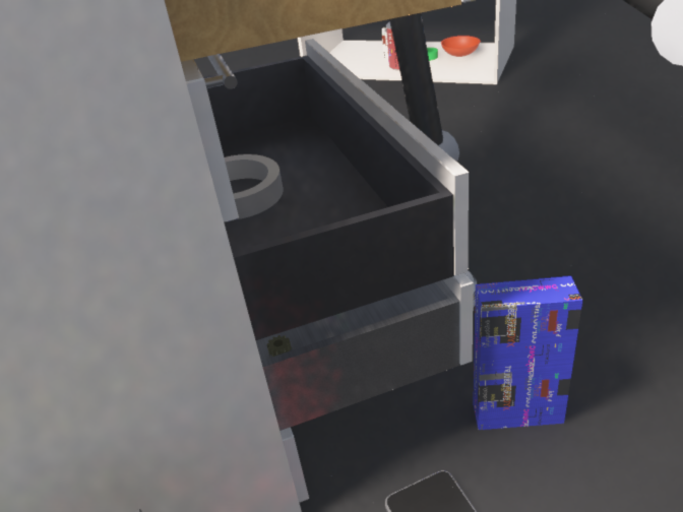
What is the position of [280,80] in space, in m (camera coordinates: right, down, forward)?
(-0.078, -0.224, 0.797)

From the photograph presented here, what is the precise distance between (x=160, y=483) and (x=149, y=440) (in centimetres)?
5.3

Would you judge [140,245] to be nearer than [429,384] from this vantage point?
Yes

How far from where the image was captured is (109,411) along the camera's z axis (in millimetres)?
464

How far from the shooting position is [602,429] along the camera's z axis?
66.3 cm

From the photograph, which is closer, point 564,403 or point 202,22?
point 202,22

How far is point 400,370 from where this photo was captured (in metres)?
0.574

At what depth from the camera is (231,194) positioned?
0.419 metres

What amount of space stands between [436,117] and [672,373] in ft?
1.641

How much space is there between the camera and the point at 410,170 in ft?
1.769

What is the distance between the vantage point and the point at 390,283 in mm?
513

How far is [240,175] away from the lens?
71.2 cm

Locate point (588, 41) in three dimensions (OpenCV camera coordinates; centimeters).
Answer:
(66.6, -57.9, 164.4)

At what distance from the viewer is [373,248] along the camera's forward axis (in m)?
0.487

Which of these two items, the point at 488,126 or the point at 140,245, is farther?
the point at 488,126

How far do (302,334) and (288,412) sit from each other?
118 millimetres

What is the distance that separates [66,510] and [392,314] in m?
0.348
